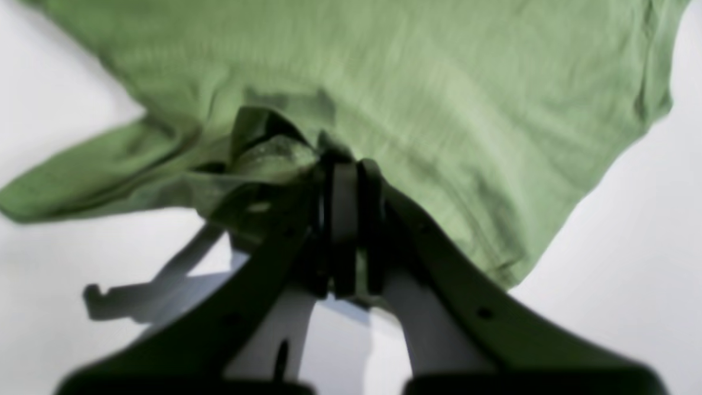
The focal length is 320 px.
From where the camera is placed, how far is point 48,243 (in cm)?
13.9

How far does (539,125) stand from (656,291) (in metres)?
0.192

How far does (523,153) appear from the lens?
23.2 cm

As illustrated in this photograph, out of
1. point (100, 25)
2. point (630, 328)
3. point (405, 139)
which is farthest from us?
point (630, 328)

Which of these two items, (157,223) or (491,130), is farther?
(491,130)

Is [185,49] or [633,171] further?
[633,171]

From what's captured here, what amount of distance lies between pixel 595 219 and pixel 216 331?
11.48 inches

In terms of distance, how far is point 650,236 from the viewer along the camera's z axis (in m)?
0.272

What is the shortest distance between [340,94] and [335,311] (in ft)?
0.394

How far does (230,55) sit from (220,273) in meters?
0.104

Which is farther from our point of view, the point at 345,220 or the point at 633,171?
the point at 633,171

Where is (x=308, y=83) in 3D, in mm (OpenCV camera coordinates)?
(-21, -59, 166)

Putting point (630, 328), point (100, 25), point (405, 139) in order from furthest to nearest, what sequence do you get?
point (630, 328), point (405, 139), point (100, 25)

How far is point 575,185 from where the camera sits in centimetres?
24.5

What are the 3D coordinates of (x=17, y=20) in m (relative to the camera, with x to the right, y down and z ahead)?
(-0.139, -0.074, 0.133)

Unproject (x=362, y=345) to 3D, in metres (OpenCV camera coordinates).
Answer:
(0.007, 0.085, 0.188)

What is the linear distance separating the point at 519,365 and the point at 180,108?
0.154 meters

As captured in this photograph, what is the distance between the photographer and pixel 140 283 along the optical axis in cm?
15.3

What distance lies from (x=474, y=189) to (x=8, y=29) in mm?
245

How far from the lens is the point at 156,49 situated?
0.151 meters

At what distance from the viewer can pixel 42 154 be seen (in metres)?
0.142

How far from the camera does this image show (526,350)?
0.164ft

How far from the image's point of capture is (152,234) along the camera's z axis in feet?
0.491
